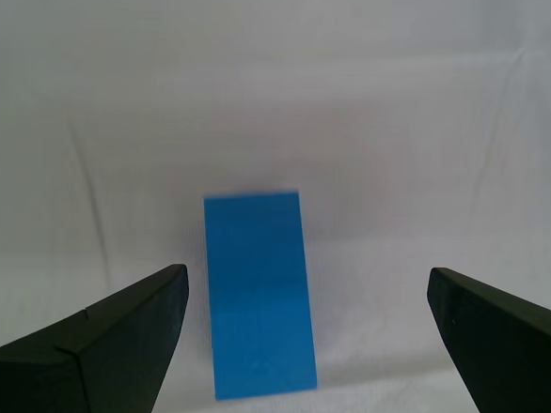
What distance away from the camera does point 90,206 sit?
17.7cm

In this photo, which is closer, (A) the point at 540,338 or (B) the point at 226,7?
(A) the point at 540,338

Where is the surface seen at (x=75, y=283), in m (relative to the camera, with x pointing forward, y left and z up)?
(0.170, 0.094, -0.037)

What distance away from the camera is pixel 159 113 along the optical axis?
188mm

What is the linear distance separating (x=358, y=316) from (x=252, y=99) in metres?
0.124

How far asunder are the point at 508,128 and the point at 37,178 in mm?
249

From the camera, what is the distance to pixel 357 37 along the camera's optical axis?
0.666 ft

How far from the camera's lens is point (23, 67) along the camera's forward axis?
18.8 cm

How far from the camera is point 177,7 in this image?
199 mm

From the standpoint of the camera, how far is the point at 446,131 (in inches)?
7.75

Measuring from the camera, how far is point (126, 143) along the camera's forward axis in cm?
18.4

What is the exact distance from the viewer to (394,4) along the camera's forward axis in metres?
0.208

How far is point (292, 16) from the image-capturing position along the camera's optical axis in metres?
0.202

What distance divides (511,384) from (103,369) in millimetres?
80

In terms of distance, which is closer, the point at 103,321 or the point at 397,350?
the point at 103,321

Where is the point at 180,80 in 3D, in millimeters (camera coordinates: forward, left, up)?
(192, 50, 66)

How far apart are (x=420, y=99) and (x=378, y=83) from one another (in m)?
0.025

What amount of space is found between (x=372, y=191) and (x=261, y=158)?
60 millimetres

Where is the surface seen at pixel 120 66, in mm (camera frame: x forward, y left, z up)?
(191, 81, 73)

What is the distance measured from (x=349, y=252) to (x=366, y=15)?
5.26 inches

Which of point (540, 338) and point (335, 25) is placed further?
point (335, 25)
